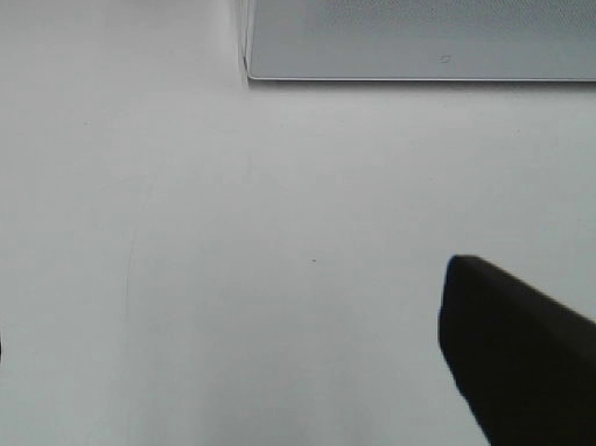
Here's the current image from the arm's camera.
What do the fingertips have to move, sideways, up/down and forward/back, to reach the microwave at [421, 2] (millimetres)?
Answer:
right 170 / up 45 / forward 393
